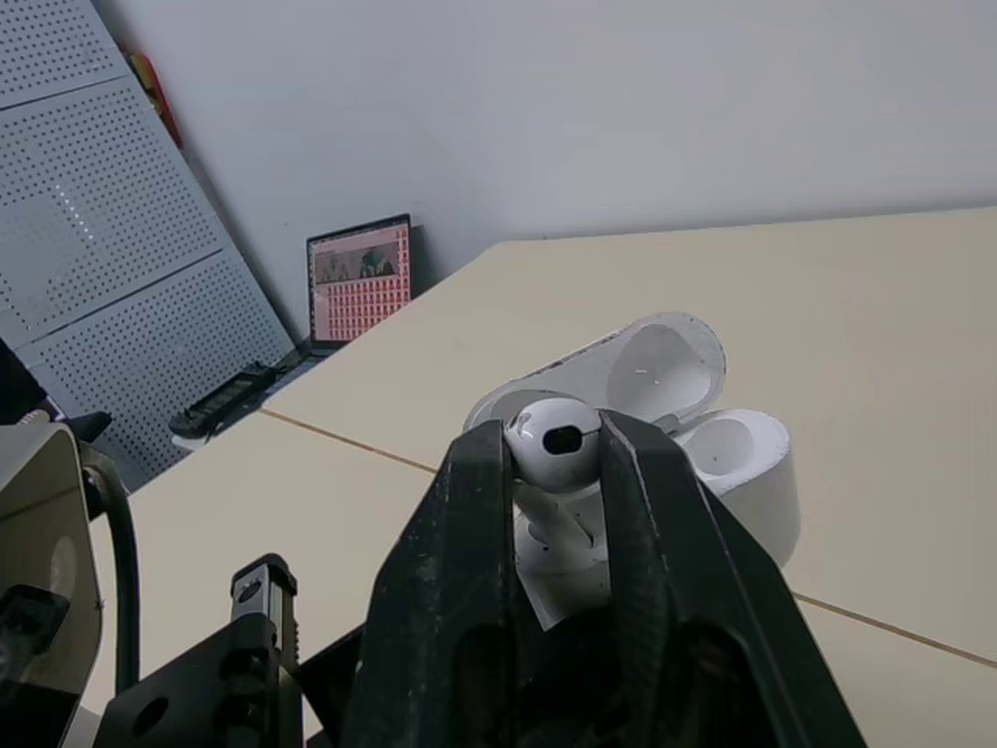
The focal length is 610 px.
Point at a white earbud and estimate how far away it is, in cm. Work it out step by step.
Position in the image: (552, 438)
Edges: (553, 398), (553, 491)
Span in the image = 491 - 398 = 93 px
Actual span ≈ 1.5 cm
Depth = focal length * actual span / span in the image = 610 * 1.5 / 93 = 9.8 cm
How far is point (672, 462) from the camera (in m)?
0.08
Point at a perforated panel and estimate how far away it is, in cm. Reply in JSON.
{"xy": [94, 234], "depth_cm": 110.2}
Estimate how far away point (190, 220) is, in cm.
120.6
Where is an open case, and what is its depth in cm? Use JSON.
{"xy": [732, 468], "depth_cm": 10.9}
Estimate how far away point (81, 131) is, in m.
1.08
